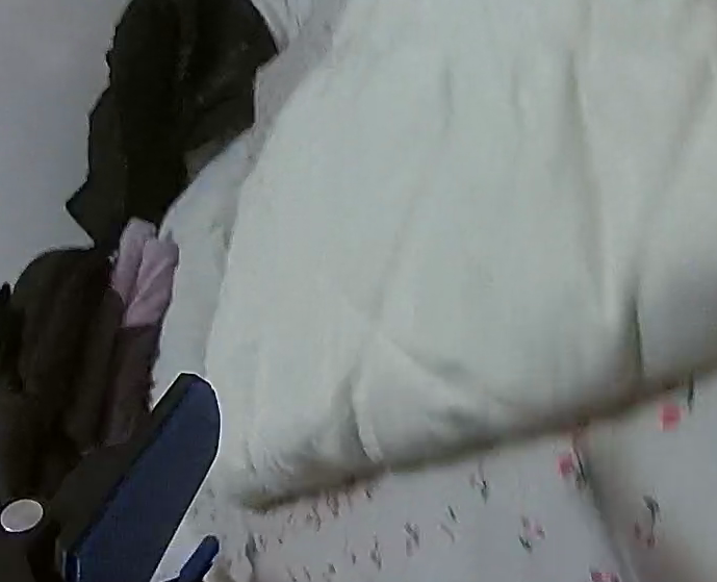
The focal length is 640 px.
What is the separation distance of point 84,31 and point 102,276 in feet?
2.776

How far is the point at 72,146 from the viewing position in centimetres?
130.0

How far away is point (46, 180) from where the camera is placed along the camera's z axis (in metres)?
1.254

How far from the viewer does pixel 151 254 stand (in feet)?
2.873

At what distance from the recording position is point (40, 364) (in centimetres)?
78.9

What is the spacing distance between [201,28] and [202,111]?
0.143m

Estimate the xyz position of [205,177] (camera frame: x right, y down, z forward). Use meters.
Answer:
(-0.234, -0.164, 0.941)

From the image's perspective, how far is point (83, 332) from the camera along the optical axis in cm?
81.3

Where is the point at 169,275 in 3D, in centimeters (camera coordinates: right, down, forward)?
(-26.5, -1.6, 87.2)

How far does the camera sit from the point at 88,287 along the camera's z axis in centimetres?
82.8

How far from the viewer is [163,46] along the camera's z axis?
38.34 inches

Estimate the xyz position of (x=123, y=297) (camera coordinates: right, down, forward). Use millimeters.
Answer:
(-326, 16, 847)

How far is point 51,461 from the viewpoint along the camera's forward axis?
0.836 meters

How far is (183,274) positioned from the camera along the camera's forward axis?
846mm
